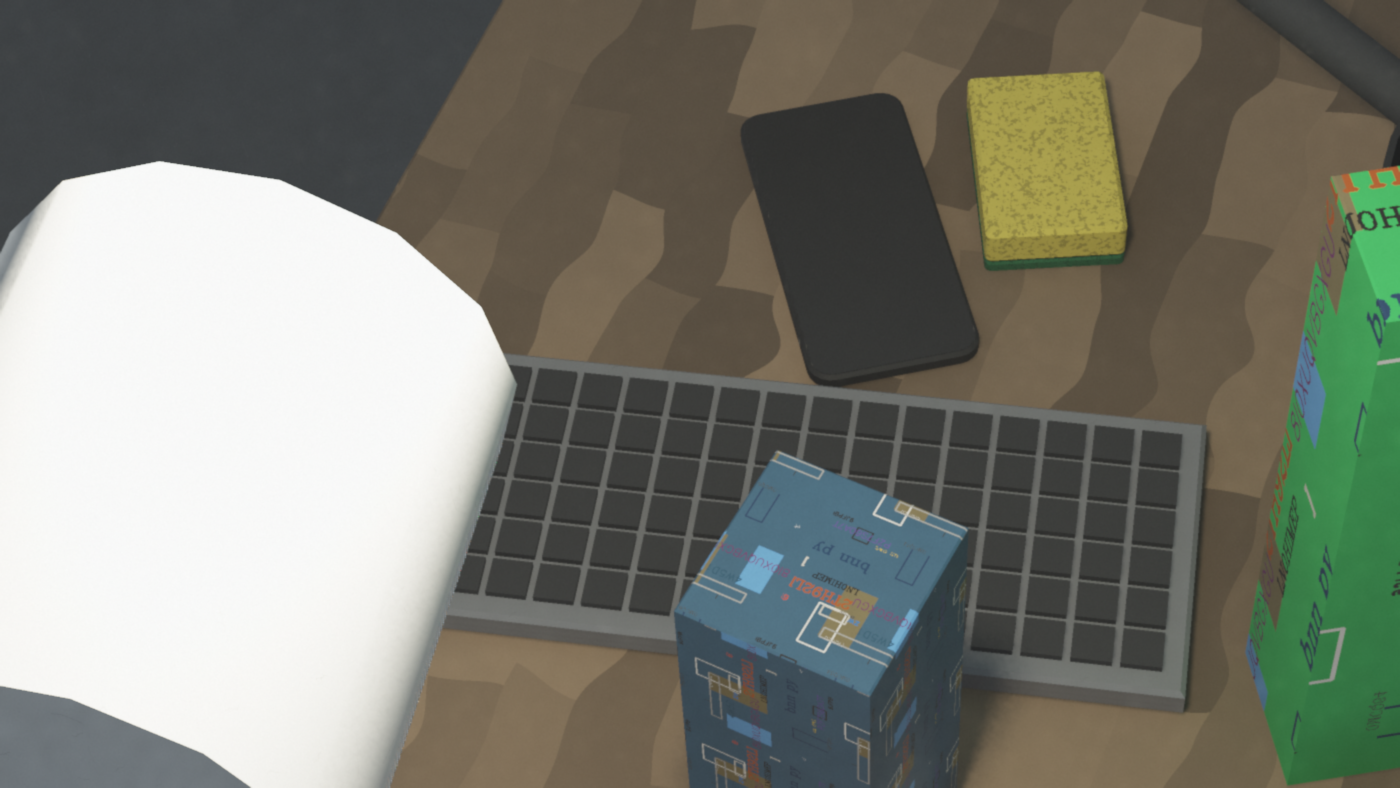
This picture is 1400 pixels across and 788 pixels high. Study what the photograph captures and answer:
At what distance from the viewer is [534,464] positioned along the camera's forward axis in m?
1.253

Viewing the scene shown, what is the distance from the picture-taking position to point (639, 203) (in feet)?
4.451

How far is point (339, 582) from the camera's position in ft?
1.609

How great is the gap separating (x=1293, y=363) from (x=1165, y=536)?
116 millimetres

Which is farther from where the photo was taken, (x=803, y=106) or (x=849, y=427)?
(x=803, y=106)

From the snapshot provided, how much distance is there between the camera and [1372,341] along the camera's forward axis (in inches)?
37.96

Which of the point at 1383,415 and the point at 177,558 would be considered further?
the point at 1383,415

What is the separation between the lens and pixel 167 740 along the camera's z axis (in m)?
0.461

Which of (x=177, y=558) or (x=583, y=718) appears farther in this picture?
(x=583, y=718)

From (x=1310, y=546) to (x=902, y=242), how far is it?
30.1cm

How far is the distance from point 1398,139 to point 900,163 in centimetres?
22.3

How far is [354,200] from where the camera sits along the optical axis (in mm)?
2192

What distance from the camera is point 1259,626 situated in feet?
3.852

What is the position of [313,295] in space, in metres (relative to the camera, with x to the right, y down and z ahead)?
(-0.063, -0.016, 0.508)

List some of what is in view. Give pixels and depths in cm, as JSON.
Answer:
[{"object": "sponge", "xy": [1045, 171], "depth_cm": 132.6}]

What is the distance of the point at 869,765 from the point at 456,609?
249 millimetres

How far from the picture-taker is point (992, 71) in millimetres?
1395

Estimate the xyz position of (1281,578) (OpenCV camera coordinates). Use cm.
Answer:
(21.0, 6.7, 112.8)
